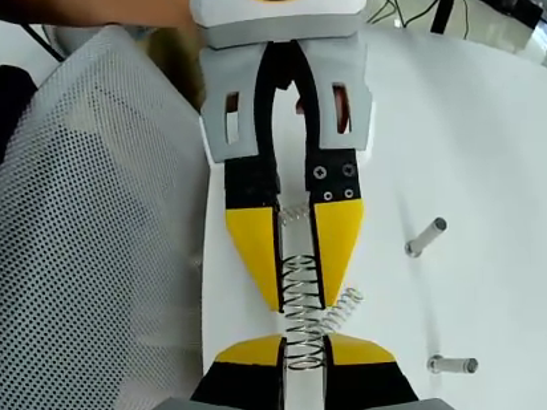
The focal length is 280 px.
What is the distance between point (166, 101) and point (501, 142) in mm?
427

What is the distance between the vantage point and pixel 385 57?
38.6 centimetres

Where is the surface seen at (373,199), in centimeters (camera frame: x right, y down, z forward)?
(9.7, -0.6, 26.1)

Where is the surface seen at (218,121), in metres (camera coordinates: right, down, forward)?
(-0.025, -0.038, 0.123)

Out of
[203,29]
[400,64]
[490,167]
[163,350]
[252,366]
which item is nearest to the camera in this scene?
[252,366]

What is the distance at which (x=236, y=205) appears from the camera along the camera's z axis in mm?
120

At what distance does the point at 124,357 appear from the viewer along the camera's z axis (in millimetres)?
180

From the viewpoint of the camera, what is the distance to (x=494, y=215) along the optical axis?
24.1 cm

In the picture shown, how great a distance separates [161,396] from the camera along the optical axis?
185 millimetres

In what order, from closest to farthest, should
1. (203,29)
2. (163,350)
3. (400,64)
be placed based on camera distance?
(203,29), (163,350), (400,64)

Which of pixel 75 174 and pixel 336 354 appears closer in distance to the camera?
pixel 336 354

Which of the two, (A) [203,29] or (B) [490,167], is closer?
(A) [203,29]

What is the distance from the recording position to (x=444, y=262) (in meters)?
0.22

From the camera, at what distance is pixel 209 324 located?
216 mm

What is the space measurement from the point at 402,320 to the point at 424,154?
18.7cm

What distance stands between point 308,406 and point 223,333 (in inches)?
3.60

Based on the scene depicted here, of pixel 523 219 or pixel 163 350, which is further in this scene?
pixel 523 219

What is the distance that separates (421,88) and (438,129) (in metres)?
0.09

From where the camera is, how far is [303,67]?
12.8 centimetres

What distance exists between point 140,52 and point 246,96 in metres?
0.17

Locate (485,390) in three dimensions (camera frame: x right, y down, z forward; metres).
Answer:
(0.189, 0.169, 0.157)

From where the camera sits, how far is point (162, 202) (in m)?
0.26

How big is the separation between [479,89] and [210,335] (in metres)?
0.52
